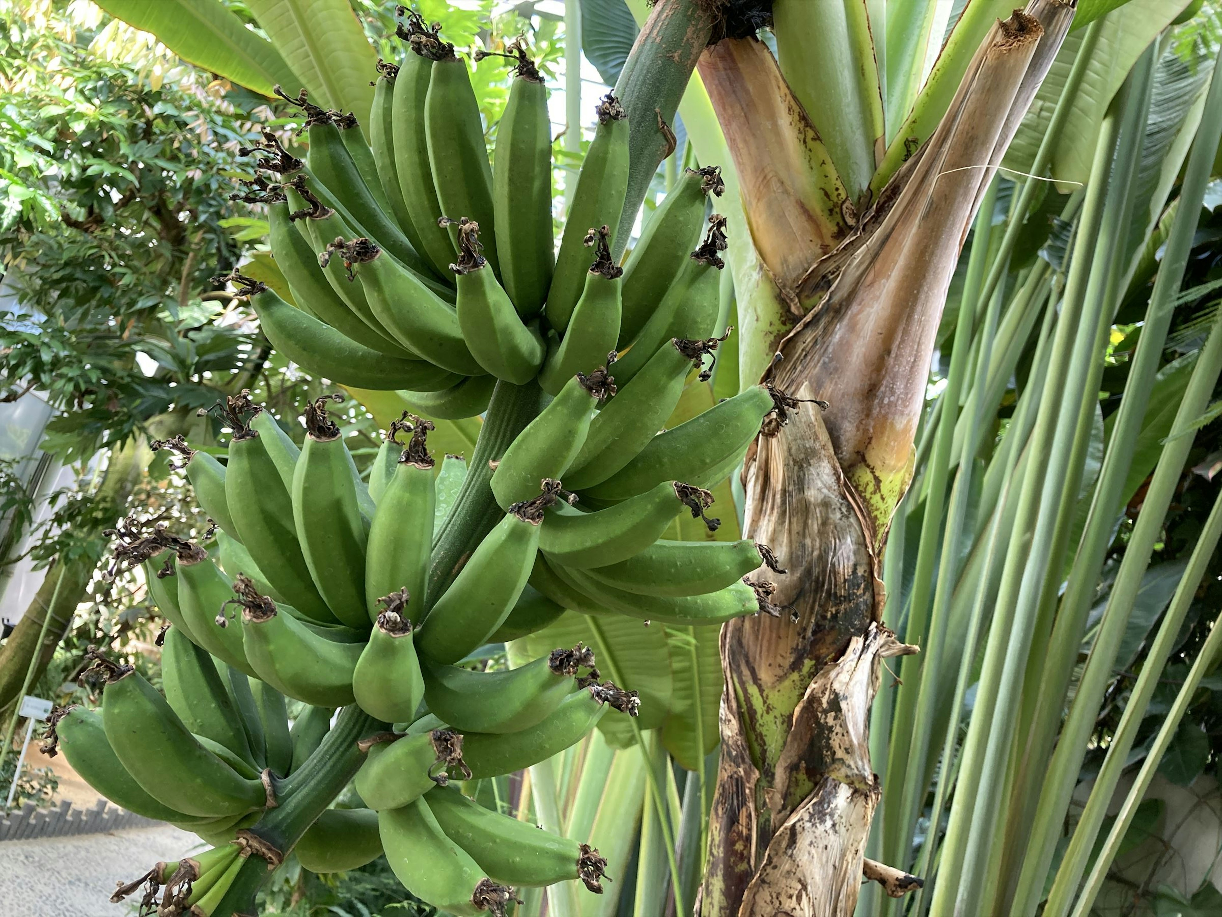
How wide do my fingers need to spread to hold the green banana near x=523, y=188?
3.4 cm
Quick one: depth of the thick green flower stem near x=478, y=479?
77.8 cm
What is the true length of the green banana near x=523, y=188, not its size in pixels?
17.0 cm
